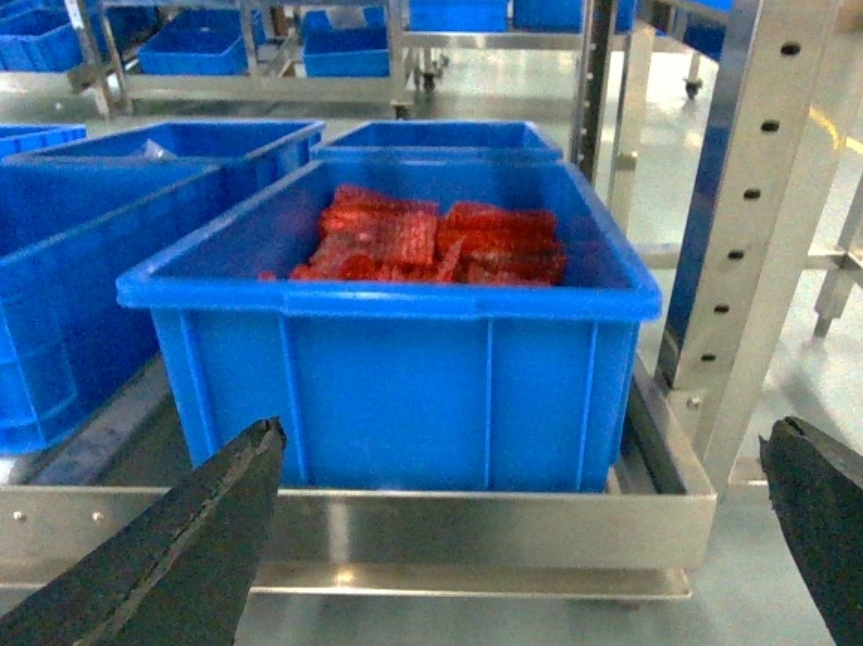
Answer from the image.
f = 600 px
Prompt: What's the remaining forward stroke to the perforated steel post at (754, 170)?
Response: about 33.9 centimeters

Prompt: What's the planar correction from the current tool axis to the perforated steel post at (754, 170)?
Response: right 19.0 centimeters, down 6.3 centimeters

